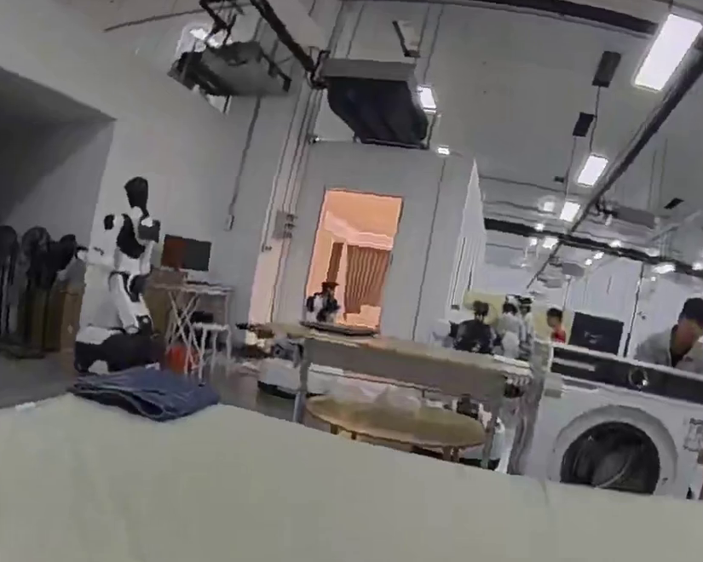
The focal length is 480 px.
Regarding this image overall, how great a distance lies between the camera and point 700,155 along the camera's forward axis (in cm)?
772.5

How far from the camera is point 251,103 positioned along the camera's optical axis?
6.444 metres

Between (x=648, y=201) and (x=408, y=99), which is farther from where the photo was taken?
(x=648, y=201)

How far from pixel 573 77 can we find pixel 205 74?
5.498 metres

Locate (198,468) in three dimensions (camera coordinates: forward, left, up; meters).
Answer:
(0.684, 0.241, -0.270)

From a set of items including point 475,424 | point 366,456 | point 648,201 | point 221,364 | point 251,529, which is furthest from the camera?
point 648,201

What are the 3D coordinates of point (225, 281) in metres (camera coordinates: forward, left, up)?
(6.271, 1.634, 0.038)

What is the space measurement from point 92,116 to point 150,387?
4.643 meters

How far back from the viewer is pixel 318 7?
6.066 meters

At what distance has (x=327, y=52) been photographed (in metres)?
5.966

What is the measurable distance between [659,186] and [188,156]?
8027 mm

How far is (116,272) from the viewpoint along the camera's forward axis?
359.2cm

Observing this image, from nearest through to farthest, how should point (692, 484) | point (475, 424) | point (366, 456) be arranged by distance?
point (366, 456), point (692, 484), point (475, 424)

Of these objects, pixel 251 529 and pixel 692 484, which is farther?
pixel 692 484

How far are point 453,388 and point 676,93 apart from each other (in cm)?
436.5

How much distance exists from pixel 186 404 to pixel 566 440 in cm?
112.1

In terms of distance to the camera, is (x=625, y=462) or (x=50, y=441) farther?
(x=625, y=462)

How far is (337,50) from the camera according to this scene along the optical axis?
6.335 metres

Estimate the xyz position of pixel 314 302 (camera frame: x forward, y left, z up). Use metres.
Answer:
(3.744, 0.288, -0.160)

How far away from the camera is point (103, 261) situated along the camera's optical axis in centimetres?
350.6

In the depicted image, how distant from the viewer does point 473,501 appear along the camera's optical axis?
0.731 meters

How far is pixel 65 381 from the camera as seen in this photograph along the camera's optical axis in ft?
10.628

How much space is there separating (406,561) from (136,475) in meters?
0.393
